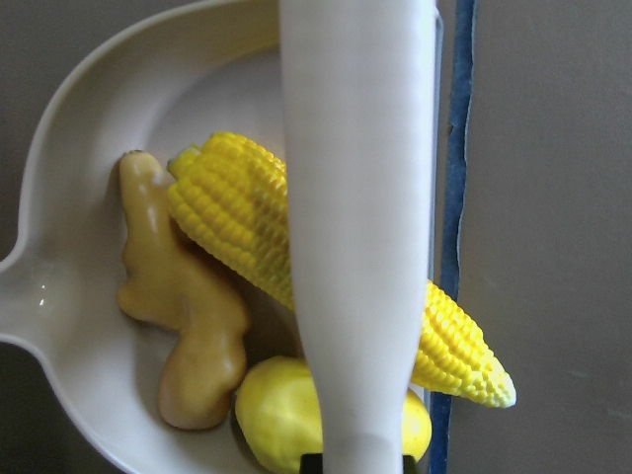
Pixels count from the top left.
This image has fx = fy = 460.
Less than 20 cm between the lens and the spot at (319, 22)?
Yes
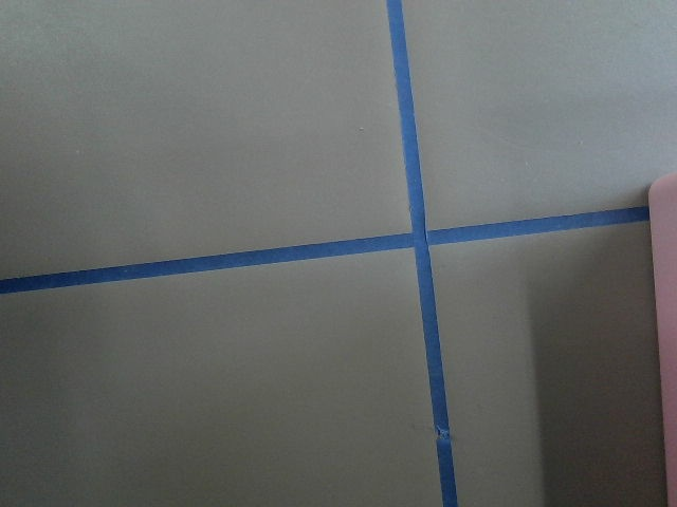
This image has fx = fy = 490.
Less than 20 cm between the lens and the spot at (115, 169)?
No
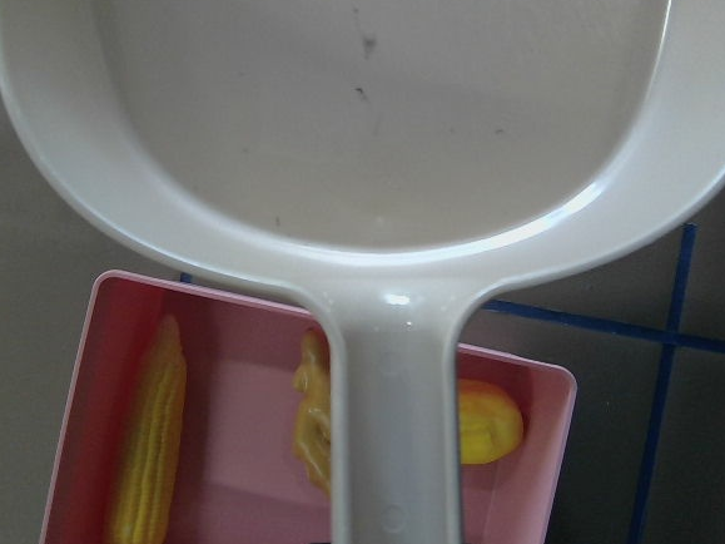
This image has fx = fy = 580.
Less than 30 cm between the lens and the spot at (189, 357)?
No
